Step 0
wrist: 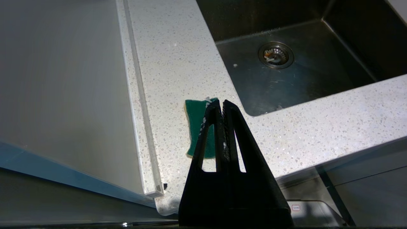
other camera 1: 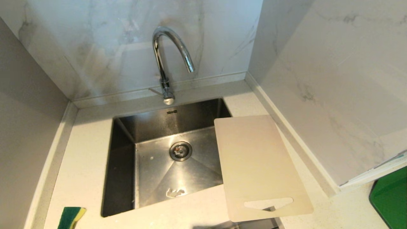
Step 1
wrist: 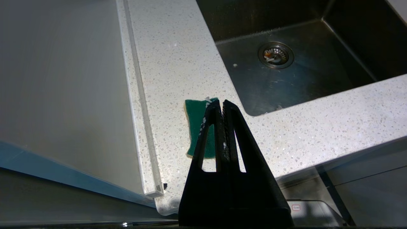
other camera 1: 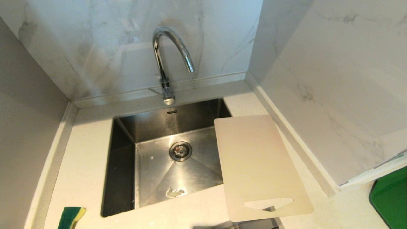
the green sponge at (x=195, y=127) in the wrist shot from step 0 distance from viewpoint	32.1 centimeters
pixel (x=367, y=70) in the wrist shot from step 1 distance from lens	63.1 centimeters
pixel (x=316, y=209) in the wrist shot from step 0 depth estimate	82.2 centimeters
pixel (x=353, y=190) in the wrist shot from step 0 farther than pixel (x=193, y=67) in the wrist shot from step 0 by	42.9 centimeters
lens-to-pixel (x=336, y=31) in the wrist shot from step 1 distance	70.3 centimeters
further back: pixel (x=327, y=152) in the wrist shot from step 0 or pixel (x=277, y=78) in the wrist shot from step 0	pixel (x=277, y=78) in the wrist shot from step 0
